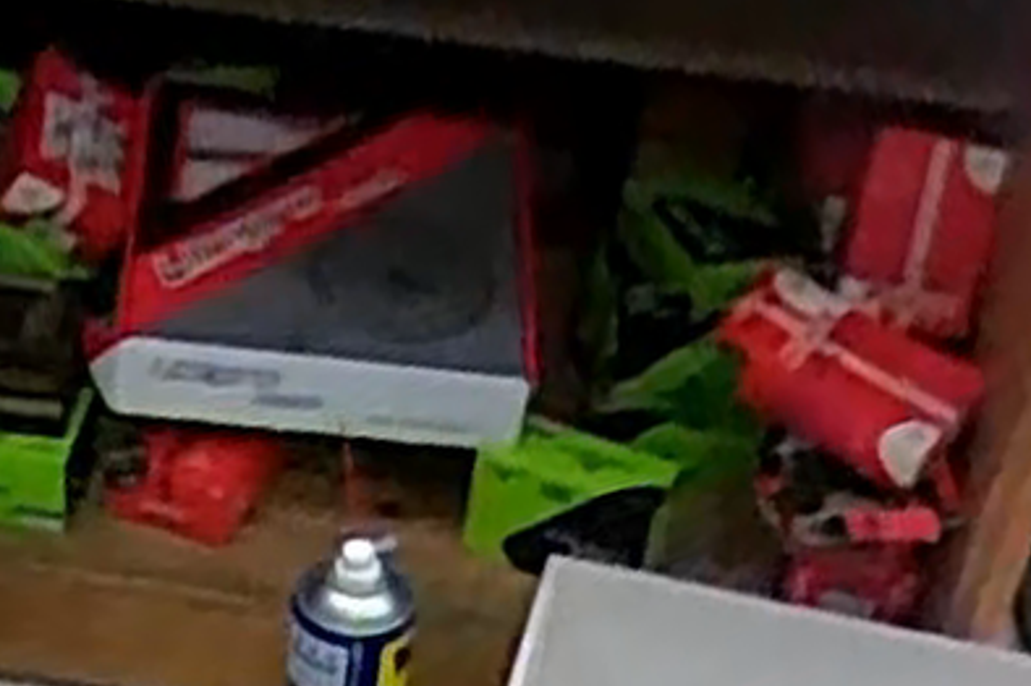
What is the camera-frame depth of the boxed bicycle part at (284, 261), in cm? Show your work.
Edges: (92, 336), (535, 336)
Physical span parallel to the image plane ≈ 26.8 cm
Span in pixels = 535 - 92 = 443 px
Focal length ≈ 2080 px
Depth = focal length * physical span / span in pixels = 2080 * 26.8 / 443 = 125.8 cm
